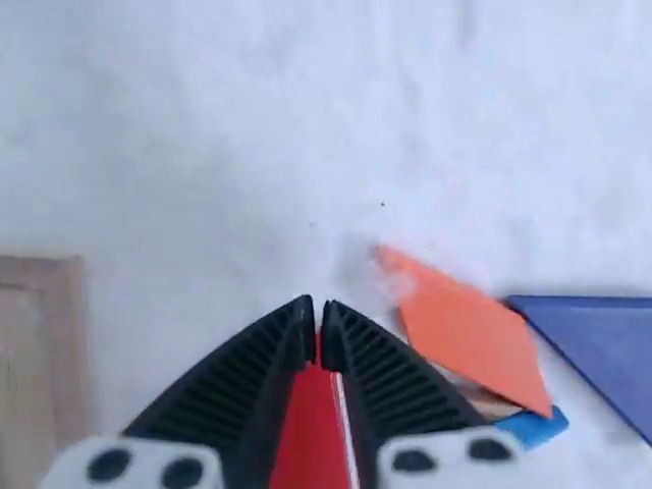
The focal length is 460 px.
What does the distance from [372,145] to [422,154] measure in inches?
0.59

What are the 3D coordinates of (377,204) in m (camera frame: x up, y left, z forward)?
(0.012, -0.012, 0.139)

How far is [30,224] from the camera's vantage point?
14.7cm

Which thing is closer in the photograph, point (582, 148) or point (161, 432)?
point (161, 432)

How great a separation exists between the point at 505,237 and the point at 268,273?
0.243 feet

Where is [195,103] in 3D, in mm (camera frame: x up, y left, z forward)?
(42, 42, 135)

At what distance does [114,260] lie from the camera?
0.486 feet

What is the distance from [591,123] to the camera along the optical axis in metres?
0.129

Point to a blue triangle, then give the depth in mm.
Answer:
(601,347), 136 mm

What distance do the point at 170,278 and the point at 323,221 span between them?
2.10 inches

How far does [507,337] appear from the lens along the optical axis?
0.139 metres

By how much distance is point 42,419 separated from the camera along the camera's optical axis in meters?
0.164

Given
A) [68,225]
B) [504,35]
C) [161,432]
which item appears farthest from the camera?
[68,225]

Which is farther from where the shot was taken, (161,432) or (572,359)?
(572,359)

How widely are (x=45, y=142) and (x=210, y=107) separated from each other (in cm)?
5.3

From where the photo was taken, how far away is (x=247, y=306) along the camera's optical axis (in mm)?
149

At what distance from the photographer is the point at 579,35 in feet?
0.407

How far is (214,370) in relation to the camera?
3.84 inches
